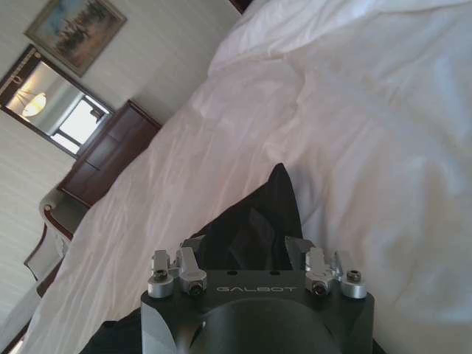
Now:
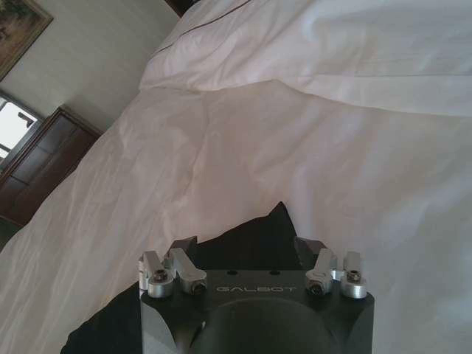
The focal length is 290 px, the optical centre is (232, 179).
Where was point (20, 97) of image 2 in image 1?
[96, 91]
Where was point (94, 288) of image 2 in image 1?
[194, 215]
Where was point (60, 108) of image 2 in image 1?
[129, 100]
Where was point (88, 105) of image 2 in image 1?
[152, 99]
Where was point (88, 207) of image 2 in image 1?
[173, 164]
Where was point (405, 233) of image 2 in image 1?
out of view
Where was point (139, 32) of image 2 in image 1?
[202, 29]
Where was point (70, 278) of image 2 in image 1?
[166, 214]
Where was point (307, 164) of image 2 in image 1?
[446, 55]
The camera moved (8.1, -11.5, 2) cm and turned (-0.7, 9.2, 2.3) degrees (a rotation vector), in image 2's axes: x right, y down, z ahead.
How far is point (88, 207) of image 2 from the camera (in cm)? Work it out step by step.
Same point in image 1: (173, 164)
Lens distortion: small
Without the rotation = (173, 164) rotated by (0.7, -9.2, -2.3) degrees = (122, 163)
Shift in y = 163 − 207 = -44 px
Pixels from centre = 163 − 179 = -16 px
Depth = (focal length × move down − pixels from centre × move ahead) / shift = (290 × (-11.5) − (-16) × 2) / (-44) = (-3335 − (-32)) / (-44) = -3303 / (-44) = 75.1 cm
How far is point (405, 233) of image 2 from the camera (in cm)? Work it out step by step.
Same point in image 1: out of view, so can't triangulate
Depth ≈ 18.6 cm
